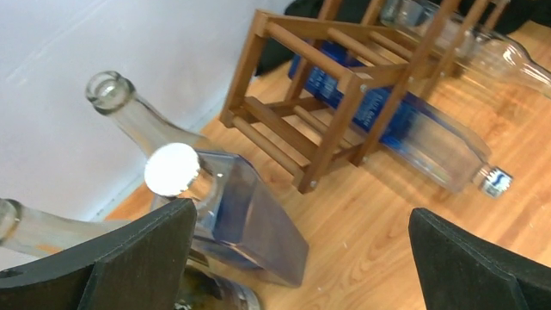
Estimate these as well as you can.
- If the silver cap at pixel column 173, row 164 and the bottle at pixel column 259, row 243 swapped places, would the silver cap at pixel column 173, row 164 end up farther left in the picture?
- No
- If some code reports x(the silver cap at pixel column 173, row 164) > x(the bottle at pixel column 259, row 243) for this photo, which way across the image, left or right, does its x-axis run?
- Left
